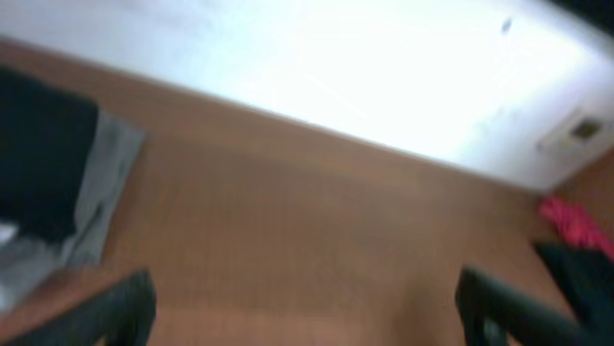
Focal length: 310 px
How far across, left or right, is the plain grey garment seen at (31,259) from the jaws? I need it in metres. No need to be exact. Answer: Close to 0.25 metres to the left.
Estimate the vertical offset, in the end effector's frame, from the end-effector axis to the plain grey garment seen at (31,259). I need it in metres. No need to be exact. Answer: Go 0.12 metres down.
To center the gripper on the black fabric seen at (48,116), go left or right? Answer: Should be left.
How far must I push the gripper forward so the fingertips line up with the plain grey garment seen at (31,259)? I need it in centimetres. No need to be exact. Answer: 14 centimetres from the fingertips.
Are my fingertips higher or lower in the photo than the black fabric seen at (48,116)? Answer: The fingertips are lower in the photo.
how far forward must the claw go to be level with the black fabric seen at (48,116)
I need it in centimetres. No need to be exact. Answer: Looks like 25 centimetres.
